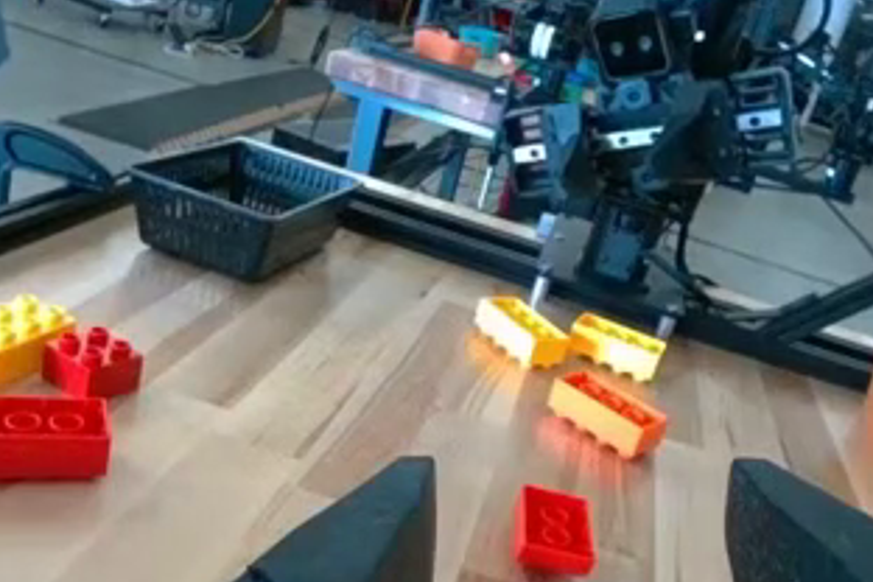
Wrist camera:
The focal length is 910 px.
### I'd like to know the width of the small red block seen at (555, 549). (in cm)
around 3.5 centimetres

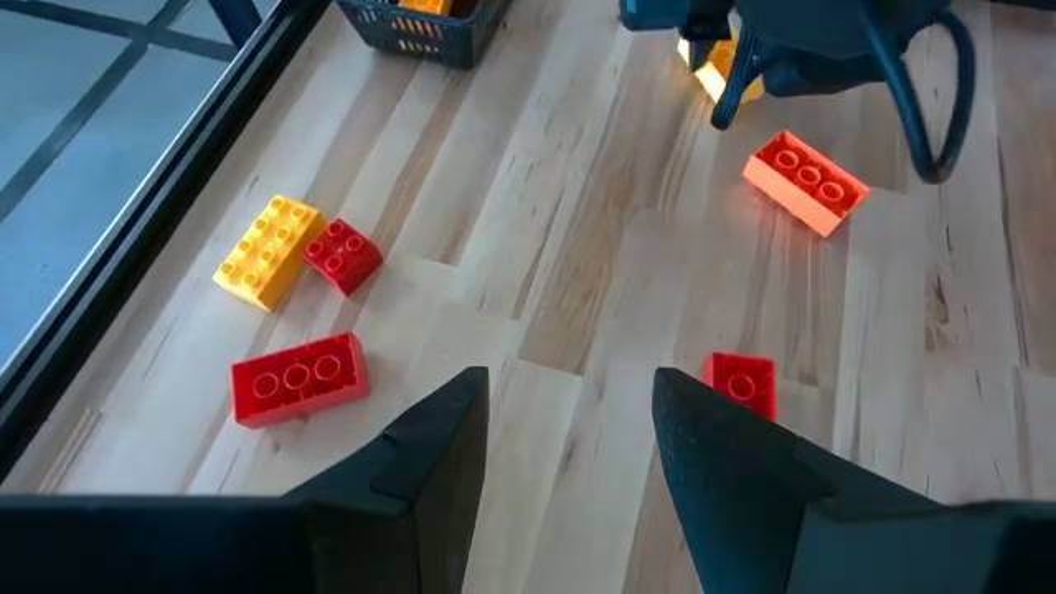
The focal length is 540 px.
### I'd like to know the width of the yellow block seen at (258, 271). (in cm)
around 3.7 centimetres

